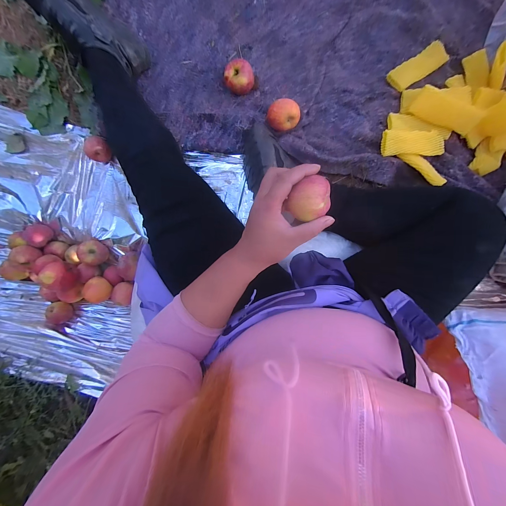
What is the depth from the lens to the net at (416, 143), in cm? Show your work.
Opposite edges: (380, 143), (444, 143)
Real size parallel to the image plane ≈ 15.7 cm
Apparent size = 444 - 380 = 64 px
Focal length ≈ 230 px
Depth = focal length × real size / apparent size = 230 × 15.7 / 64 = 56.4 cm
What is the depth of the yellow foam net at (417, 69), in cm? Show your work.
Opposite edges: (390, 85), (445, 48)
Real size parallel to the image plane ≈ 17.0 cm
Apparent size = √((445 - 390)² + (85 - 48)²) = 66 px
Depth = focal length × real size / apparent size = 230 × 17.0 / 66 = 59.2 cm
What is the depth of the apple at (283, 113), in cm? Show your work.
Opposite edges: (266, 114), (300, 114)
Real size parallel to the image plane ≈ 8.9 cm
Apparent size = 300 - 266 = 34 px
Depth = focal length × real size / apparent size = 230 × 8.9 / 34 = 60.2 cm
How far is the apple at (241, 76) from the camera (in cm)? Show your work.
Opposite edges: (239, 58), (239, 95)
Real size parallel to the image plane ≈ 9.7 cm
Apparent size = 95 - 58 = 37 px
Depth = focal length × real size / apparent size = 230 × 9.7 / 37 = 60.3 cm
